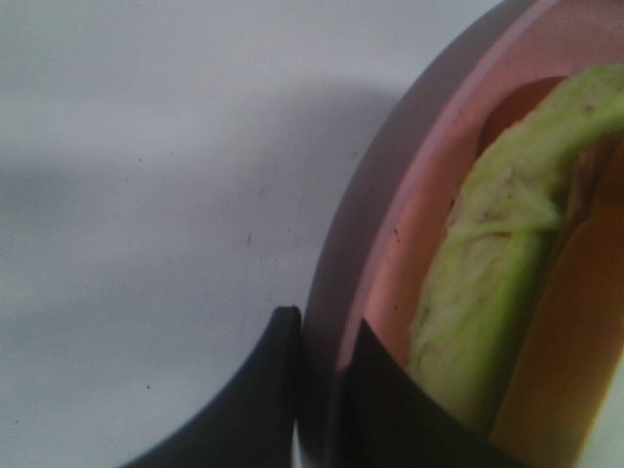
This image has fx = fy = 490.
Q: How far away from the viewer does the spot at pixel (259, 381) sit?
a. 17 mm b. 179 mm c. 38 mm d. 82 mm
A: d. 82 mm
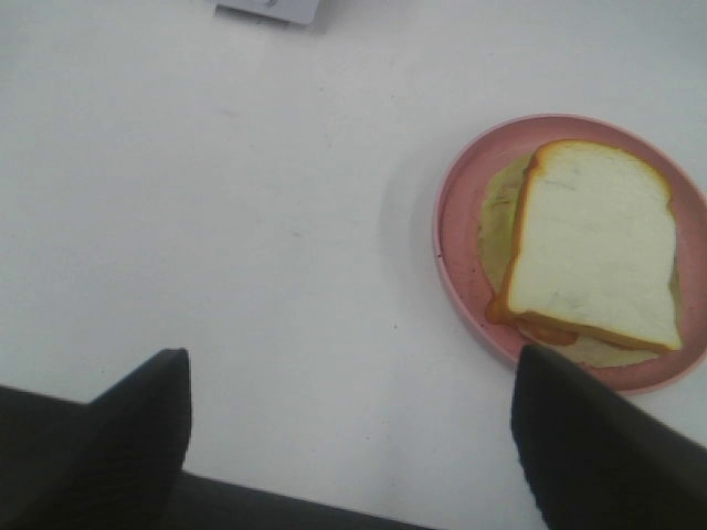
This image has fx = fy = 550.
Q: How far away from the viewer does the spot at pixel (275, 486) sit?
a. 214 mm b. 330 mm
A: b. 330 mm
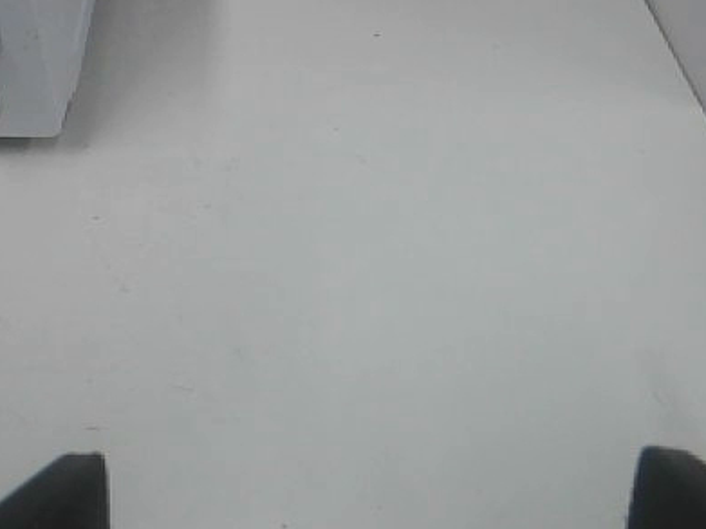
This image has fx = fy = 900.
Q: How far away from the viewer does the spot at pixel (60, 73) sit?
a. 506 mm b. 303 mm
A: a. 506 mm
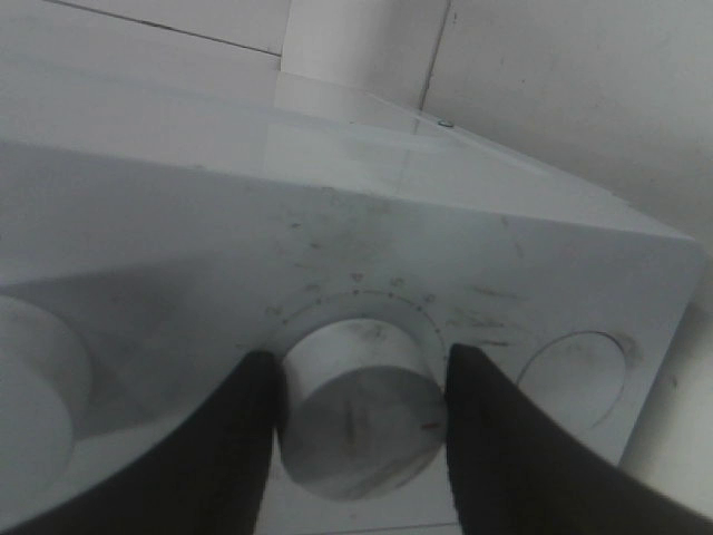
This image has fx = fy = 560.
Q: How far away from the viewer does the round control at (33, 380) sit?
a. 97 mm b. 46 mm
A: a. 97 mm
